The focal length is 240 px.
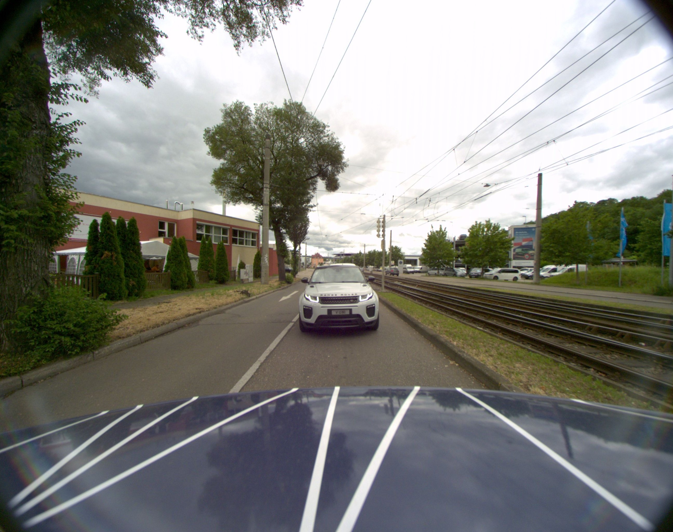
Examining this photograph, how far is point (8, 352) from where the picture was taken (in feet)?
11.3

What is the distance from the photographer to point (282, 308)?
9862mm

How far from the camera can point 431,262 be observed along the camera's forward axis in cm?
4471

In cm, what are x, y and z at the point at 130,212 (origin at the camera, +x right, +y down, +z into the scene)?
(-1821, -489, 2080)

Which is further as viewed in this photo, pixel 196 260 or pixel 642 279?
pixel 642 279

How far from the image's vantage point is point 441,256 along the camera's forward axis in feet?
140

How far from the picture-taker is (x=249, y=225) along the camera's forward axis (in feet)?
95.2

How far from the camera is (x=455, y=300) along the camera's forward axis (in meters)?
12.0

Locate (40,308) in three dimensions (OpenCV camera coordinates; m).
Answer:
(-4.79, 0.64, 3.80)

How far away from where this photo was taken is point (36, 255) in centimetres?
374

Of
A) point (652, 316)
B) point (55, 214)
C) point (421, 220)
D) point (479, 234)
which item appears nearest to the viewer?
point (55, 214)

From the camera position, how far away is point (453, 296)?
1404 centimetres

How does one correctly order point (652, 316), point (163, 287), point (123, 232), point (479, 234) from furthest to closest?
point (479, 234)
point (163, 287)
point (123, 232)
point (652, 316)

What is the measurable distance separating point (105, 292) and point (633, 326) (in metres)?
17.7

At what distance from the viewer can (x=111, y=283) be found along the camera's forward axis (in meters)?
9.25

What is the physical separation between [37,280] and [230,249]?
2437 cm

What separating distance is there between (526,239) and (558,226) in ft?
121

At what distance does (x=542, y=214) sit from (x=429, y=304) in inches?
888

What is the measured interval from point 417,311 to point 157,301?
36.8 ft

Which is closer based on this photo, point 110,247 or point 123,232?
point 110,247

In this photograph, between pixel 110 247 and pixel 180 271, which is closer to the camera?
pixel 110 247

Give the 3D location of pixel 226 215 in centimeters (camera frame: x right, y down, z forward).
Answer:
(-1232, -579, 2609)

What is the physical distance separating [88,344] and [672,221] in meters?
28.1
